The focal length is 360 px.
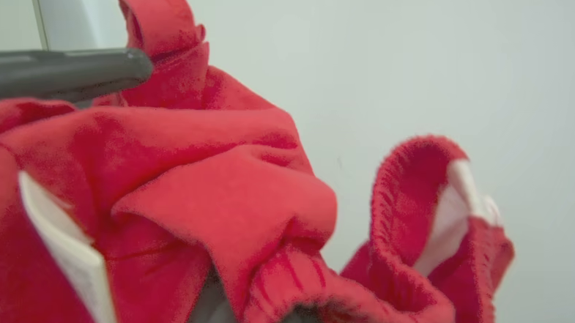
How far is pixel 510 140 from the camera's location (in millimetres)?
456

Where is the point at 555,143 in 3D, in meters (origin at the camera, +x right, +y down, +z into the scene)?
(0.309, -0.020, 0.431)

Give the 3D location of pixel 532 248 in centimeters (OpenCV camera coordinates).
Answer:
(32.1, 11.5, 47.5)

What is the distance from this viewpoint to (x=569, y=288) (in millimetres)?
462

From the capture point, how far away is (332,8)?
53.3 centimetres

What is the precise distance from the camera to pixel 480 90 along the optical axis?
1.507 ft

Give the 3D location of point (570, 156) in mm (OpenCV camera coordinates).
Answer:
(324, -5, 427)

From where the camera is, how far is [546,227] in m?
0.458

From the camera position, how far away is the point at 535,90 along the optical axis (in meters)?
0.429

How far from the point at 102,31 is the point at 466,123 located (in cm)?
78.8

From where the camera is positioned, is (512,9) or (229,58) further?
(229,58)

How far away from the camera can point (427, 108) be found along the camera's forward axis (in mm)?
500

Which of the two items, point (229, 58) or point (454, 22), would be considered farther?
point (229, 58)

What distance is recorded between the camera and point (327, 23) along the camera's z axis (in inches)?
21.41

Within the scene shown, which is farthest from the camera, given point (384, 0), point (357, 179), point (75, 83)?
point (357, 179)

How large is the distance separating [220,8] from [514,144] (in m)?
0.500

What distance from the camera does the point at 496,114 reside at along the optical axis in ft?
1.497

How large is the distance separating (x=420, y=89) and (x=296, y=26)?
0.210 meters

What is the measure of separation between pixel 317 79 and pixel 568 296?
0.460 m

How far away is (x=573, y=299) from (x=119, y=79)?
1.936ft

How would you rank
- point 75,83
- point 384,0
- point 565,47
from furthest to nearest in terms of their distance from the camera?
point 384,0
point 565,47
point 75,83

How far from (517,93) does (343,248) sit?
0.343m

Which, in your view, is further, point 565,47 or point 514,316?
point 514,316
